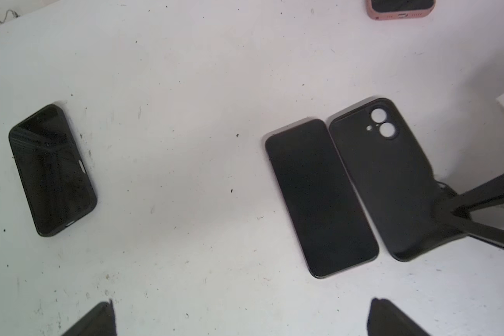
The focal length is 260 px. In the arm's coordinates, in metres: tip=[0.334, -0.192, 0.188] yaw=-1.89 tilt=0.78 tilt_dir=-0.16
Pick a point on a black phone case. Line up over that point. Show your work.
Black phone case: at (389, 168)
Spot straight below the gripper: (268, 278)
Offset right in the image ~ 0.131 m
Offset up in the image ~ 0.100 m
Image right, in the arm's axes = (cos(yaw), sin(yaw)) = (cos(-1.89), sin(-1.89)) = (-0.314, -0.949)
Image up, in the arm's axes = (-sin(yaw), cos(yaw)) = (0.949, -0.314)
Move = offset right * image right + offset up * image up = 0.131 * (-0.314, -0.949) + 0.100 * (0.949, -0.314) = (0.054, -0.156) m
New position = tip + move = (0.334, -0.192) + (0.054, -0.156) = (0.388, -0.348) m
Distance to move = sqrt(0.054**2 + (-0.156)**2) = 0.165 m
Lined up before the move (within 0.02 m)? 0.165 >= 0.02, so no
